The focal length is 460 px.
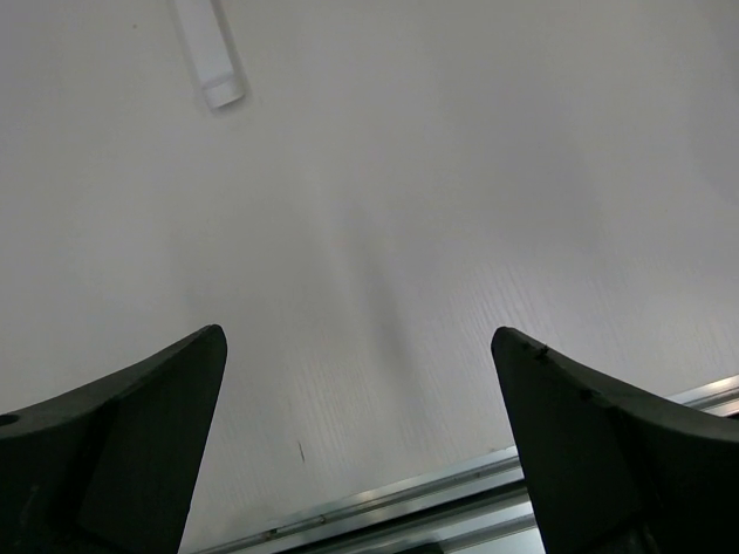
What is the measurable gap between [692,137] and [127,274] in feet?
1.486

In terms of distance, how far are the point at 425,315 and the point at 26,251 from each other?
0.339 meters

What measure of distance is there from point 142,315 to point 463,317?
0.255 meters

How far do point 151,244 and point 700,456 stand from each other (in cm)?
38.7

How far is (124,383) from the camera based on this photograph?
9.3 cm

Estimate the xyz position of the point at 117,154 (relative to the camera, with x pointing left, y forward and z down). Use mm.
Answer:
(213, 383, -104)

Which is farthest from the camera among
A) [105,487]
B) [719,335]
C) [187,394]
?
[719,335]

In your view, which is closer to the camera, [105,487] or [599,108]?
[105,487]

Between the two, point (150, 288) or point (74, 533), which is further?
point (150, 288)

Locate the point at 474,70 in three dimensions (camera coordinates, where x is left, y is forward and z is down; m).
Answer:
(-0.083, 0.359, -0.162)

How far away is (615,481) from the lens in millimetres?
79

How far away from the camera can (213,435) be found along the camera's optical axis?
13.86 inches

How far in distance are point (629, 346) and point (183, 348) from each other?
0.318 meters

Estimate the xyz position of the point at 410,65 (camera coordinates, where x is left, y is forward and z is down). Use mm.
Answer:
(-33, 365, -170)

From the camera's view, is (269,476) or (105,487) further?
(269,476)

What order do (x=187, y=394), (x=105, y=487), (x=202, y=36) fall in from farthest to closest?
(x=202, y=36) → (x=187, y=394) → (x=105, y=487)

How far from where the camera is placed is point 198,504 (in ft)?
1.143

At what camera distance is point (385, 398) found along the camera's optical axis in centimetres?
34.1

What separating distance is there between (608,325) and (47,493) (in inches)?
13.61

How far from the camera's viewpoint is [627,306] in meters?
0.331

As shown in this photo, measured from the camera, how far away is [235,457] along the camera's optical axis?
1.144 feet

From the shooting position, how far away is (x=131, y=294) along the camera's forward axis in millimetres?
370

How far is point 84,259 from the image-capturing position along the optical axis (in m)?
0.377
